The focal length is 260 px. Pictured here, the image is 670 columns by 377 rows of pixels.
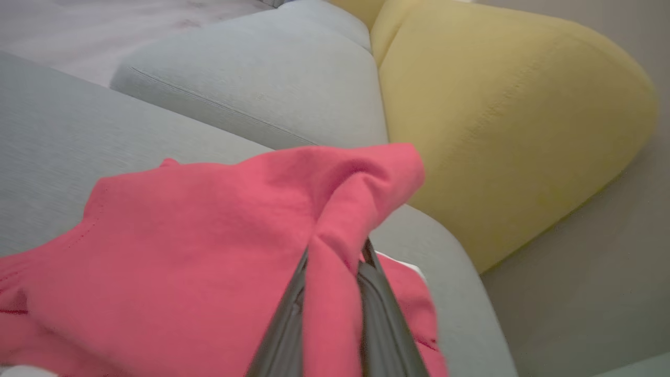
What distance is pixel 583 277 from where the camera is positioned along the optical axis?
0.438 meters

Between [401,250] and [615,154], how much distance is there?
395 mm

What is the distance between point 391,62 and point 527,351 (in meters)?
1.094

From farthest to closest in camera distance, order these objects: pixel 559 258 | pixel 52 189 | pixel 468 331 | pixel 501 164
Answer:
pixel 559 258 > pixel 501 164 > pixel 468 331 > pixel 52 189

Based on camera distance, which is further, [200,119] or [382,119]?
[382,119]

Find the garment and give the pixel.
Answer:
(209,231)

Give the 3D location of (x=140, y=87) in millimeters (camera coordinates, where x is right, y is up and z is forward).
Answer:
(-327, 204, 419)

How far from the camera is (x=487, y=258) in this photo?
0.562 metres

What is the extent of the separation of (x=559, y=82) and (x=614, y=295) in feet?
1.134

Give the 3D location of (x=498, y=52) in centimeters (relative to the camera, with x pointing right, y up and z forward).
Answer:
(26.6, 25.6, 41.1)

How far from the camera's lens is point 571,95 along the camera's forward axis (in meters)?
0.349

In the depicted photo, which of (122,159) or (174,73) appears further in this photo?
(174,73)

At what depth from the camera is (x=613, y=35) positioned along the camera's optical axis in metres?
0.512

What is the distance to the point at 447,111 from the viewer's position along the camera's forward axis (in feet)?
1.549

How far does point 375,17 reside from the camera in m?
2.129

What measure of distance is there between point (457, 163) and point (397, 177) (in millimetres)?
396

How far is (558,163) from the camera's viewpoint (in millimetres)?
403

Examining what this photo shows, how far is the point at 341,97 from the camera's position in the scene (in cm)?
65.6
